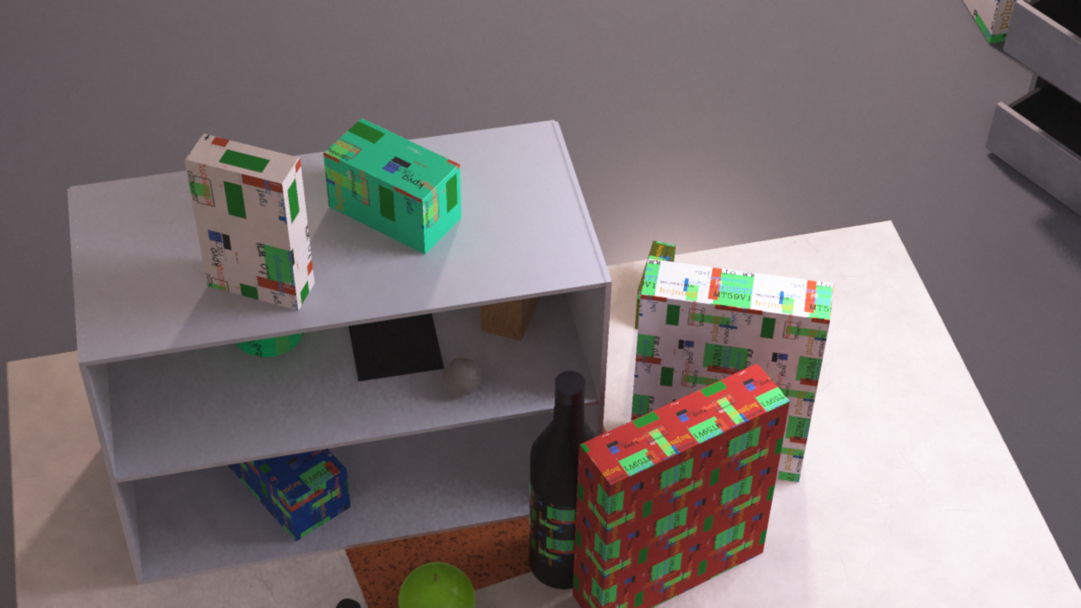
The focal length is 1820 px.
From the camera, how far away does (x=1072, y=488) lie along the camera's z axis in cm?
285.2

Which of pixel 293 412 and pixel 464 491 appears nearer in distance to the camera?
pixel 293 412

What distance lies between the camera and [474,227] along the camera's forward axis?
5.953 feet

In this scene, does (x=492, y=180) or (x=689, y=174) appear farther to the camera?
(x=689, y=174)

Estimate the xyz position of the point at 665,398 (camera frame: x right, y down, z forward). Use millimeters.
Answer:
(137, 103, 1995)

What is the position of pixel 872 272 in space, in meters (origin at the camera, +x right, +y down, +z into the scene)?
(0.418, -0.040, 2.287)

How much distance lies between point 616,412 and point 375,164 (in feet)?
1.682

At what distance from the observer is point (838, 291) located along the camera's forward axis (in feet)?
7.427

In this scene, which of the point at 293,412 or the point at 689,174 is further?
the point at 689,174

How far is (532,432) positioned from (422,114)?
1.439 m

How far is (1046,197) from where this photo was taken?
3.297 m

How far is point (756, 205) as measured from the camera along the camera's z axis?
10.738 ft

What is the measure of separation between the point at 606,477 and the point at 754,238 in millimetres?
1540

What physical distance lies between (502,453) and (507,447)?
0.010 m

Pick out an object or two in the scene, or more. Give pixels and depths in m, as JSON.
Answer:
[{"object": "tile", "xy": [395, 347], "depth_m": 1.942}, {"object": "bottle", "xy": [557, 485], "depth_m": 1.826}]

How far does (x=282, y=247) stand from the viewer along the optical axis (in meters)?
1.675

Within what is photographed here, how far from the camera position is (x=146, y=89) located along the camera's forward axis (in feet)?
11.373

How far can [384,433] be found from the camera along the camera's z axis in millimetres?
1865
